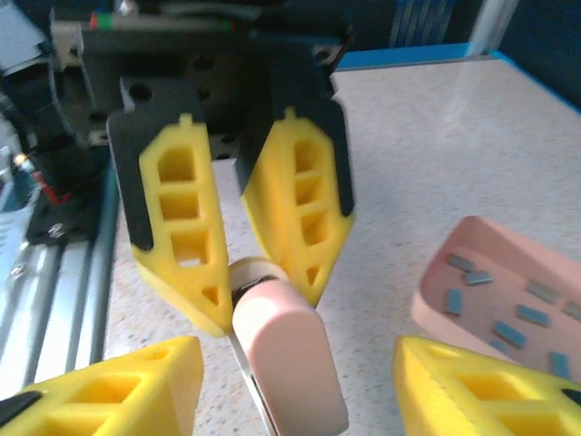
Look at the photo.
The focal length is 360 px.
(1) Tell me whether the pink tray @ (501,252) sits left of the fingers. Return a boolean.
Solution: false
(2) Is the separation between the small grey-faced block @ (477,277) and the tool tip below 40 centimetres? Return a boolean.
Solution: true
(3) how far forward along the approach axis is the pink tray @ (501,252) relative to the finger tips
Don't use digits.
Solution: twenty-four centimetres
